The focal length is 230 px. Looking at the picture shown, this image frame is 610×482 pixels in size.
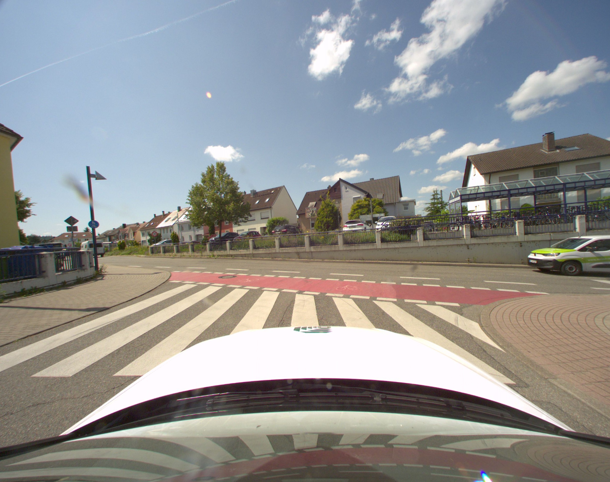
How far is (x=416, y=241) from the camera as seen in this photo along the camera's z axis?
14440 millimetres

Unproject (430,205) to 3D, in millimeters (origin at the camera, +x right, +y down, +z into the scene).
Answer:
(28039, -7909, 52947)

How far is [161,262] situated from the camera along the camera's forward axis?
57.9ft

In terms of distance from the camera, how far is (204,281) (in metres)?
8.55

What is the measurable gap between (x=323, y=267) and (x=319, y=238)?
4881 mm

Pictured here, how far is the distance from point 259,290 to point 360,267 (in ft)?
23.6

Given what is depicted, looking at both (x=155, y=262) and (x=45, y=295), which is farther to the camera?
(x=155, y=262)

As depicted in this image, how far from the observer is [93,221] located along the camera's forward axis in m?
12.0

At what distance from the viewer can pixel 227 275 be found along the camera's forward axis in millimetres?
9906

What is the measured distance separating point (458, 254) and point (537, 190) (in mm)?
6832

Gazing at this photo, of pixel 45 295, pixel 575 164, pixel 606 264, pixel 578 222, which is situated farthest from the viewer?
pixel 575 164

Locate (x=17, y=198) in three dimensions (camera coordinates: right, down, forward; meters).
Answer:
(-15.27, -2.13, 11.94)

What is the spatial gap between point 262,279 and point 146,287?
3897 mm

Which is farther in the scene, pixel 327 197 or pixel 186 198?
pixel 327 197

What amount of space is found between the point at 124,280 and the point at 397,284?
1057 centimetres

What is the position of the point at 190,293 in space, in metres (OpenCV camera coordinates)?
(-3.48, 1.56, 6.68)

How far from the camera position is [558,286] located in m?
7.77

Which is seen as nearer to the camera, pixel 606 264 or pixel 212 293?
pixel 212 293

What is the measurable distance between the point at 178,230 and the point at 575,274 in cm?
7046

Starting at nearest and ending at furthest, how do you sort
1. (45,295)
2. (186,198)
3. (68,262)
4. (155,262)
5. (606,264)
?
(45,295) < (68,262) < (606,264) < (155,262) < (186,198)

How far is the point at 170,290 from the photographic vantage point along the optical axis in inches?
277

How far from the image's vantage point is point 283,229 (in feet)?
69.7

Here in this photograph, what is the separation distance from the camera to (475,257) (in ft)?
44.4
